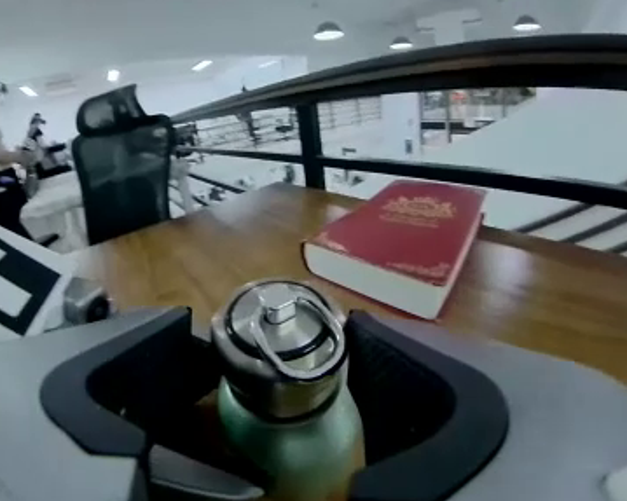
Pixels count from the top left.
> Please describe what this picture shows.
A gripper surrounds a green bottle with a metallic lid at a wooden table bearing a thick red book, with a black mesh chair and a dark railing in a bright indoor space behind.
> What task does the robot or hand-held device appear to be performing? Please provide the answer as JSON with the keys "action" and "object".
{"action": "grasping", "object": "bottle"}
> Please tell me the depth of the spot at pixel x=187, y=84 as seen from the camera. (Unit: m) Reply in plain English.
Roughly 4.12 m.
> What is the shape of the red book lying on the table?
A thick rectangular block
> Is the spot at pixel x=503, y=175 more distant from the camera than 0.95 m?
No.
